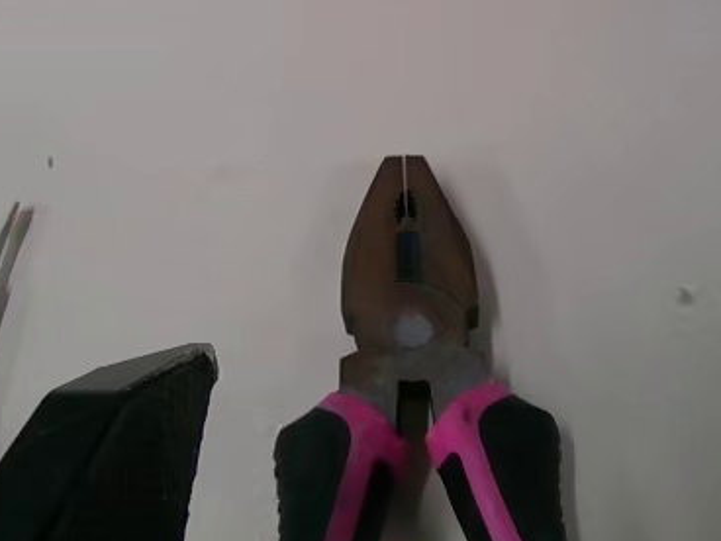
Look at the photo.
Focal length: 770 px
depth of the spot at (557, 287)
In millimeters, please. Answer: around 169 millimeters
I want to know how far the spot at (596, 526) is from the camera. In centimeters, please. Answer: around 13.4 centimeters
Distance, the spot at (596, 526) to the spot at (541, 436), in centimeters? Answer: around 2.5 centimeters
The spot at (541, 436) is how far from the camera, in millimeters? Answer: around 124 millimeters
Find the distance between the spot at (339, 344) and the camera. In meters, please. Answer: around 0.167 meters
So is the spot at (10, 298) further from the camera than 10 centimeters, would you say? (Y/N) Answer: Y
